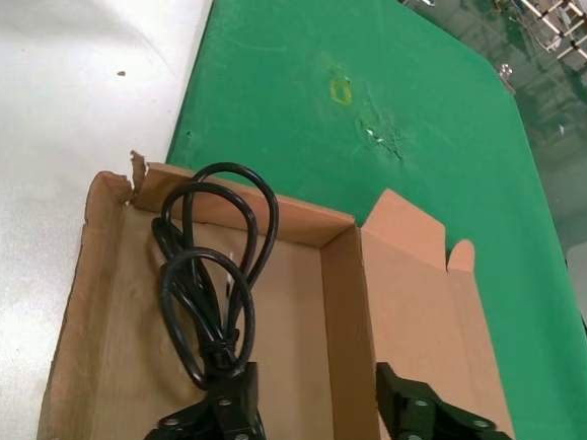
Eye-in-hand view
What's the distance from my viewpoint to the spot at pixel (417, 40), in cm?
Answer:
66.3 cm
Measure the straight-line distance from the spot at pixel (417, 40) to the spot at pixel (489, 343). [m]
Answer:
0.490 m
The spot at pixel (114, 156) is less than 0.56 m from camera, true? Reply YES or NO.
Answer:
YES
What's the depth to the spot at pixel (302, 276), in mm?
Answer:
351 mm
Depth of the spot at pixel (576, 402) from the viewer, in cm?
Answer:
47.0 cm
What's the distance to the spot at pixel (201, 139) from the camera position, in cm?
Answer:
35.8 cm
